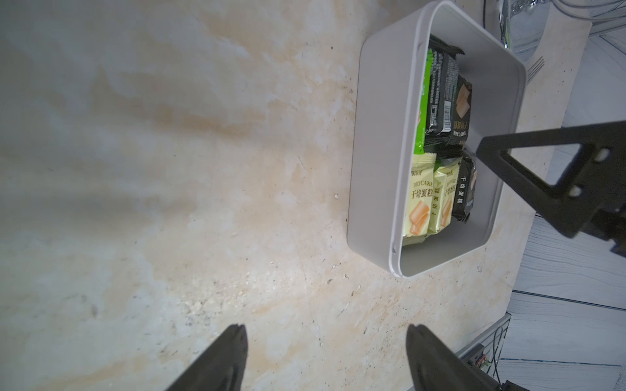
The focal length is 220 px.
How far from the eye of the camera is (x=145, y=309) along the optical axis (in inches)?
5.14

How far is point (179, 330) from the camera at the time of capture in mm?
143

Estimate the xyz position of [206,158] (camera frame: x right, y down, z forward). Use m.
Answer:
(-0.067, -0.025, 0.132)

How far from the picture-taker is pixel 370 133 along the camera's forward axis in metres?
0.17

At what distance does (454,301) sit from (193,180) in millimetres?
446

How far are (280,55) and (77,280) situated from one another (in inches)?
6.44

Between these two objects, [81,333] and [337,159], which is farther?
[337,159]

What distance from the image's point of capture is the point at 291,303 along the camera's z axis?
0.19m

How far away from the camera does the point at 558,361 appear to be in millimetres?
565

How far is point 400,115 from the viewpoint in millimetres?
150

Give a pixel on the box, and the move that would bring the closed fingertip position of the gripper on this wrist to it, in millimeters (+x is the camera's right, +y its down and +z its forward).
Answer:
(379,136), offset (47, -98, 71)

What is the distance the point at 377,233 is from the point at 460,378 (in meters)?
0.12

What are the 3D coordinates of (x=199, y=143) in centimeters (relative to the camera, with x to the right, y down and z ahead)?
(-7.0, -3.3, 12.8)

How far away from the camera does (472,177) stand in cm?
24.5

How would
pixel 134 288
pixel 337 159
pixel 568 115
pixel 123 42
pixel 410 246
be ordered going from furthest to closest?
1. pixel 568 115
2. pixel 410 246
3. pixel 337 159
4. pixel 134 288
5. pixel 123 42

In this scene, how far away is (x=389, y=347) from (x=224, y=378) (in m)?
0.28

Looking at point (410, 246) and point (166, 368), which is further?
point (410, 246)

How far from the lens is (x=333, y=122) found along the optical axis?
0.575 feet
